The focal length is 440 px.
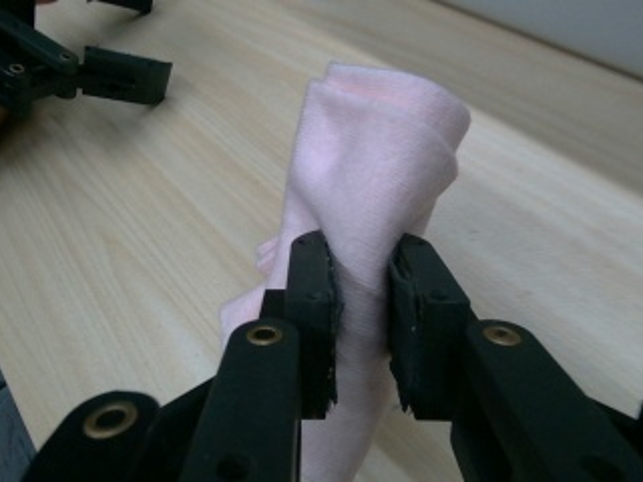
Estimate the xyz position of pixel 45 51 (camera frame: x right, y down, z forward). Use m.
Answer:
(-0.117, -0.080, 0.182)

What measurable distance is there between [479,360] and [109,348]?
157 mm

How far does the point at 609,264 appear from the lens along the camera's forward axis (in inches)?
5.50

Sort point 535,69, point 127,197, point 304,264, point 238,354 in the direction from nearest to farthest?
point 238,354 < point 304,264 < point 535,69 < point 127,197

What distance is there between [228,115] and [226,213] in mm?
56

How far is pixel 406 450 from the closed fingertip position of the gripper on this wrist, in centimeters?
6.3

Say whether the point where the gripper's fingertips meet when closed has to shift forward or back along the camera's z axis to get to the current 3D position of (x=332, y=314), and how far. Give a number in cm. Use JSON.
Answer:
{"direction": "back", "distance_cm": 3.8}

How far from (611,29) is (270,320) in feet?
0.539

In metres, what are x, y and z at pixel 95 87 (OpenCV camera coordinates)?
(-0.109, -0.074, 0.208)

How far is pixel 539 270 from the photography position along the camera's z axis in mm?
144

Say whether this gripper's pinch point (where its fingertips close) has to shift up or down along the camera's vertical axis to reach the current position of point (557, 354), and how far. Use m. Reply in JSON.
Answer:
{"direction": "down", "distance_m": 0.028}

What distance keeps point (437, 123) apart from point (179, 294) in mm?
128

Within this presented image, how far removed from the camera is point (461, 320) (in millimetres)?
71

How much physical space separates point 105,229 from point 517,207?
0.176 meters

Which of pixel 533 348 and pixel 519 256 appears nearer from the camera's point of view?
pixel 533 348

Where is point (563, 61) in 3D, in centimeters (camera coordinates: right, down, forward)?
(9.8, -7.3, 17.6)

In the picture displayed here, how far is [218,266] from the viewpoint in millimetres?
177

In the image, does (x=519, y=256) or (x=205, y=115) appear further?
(x=205, y=115)

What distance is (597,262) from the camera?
0.141m

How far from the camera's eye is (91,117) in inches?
9.47

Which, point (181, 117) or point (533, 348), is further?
point (181, 117)

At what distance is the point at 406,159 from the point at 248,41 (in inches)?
7.22

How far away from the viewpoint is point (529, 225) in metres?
0.152

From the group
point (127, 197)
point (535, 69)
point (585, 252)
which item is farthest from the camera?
point (127, 197)

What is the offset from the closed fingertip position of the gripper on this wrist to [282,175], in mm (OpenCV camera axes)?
(-25, -35, 76)

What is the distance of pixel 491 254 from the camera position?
0.151 meters

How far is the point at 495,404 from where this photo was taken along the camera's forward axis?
0.186 ft
